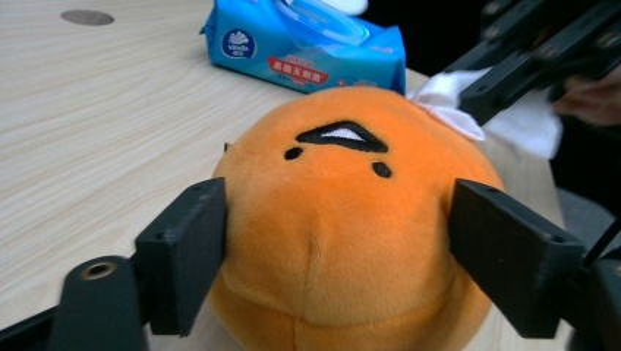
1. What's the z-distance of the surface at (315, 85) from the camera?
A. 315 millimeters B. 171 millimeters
A
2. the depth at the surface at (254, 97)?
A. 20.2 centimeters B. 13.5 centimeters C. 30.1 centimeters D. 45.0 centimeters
C
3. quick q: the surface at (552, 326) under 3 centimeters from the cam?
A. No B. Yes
A
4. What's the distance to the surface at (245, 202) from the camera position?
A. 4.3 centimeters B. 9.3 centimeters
B
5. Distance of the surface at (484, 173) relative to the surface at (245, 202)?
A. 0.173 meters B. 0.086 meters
B
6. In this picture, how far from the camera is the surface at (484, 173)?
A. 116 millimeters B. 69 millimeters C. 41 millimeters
A
